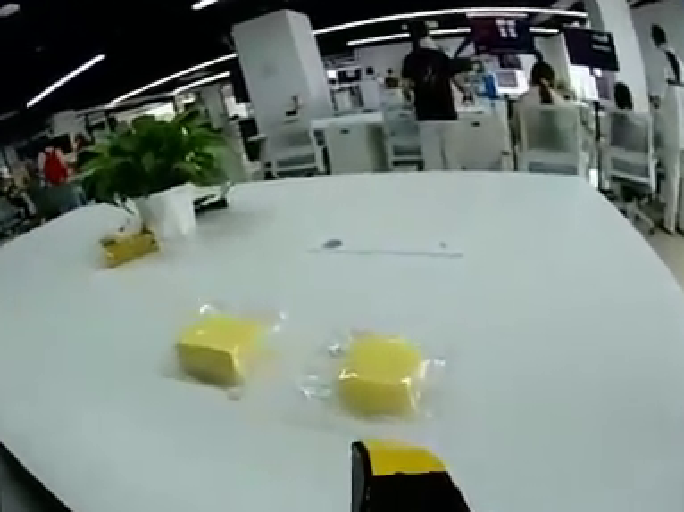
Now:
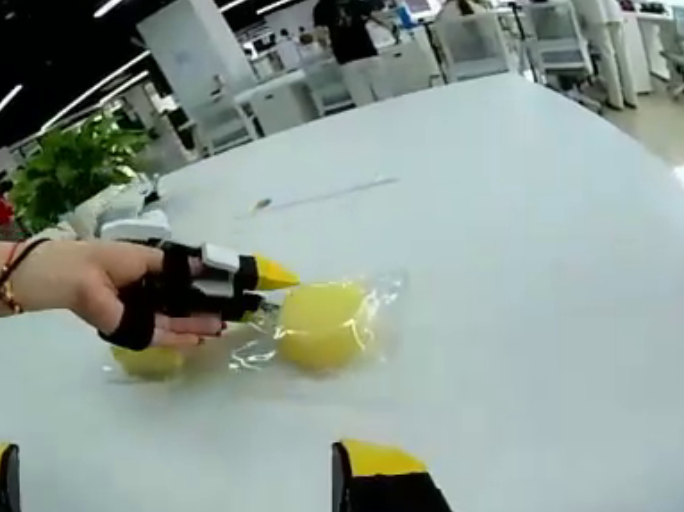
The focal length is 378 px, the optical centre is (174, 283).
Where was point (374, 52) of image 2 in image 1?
[453, 116]
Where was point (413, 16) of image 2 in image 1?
[499, 90]
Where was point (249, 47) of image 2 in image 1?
[332, 76]
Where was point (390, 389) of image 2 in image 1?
[424, 444]
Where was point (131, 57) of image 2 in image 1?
[217, 56]
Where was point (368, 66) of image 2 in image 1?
[445, 128]
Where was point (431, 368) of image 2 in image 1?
[460, 434]
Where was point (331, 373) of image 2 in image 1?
[379, 418]
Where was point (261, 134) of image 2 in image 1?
[328, 166]
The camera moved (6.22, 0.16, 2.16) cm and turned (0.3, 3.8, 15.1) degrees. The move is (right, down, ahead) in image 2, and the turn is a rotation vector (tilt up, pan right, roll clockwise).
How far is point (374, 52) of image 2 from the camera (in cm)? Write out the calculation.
In image 1: (453, 116)
Lens distortion: too large to triangulate
Estimated depth ~ 214.1 cm
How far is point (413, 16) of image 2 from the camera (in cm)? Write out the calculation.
In image 1: (499, 90)
Lens distortion: too large to triangulate
Estimated depth ~ 206.8 cm
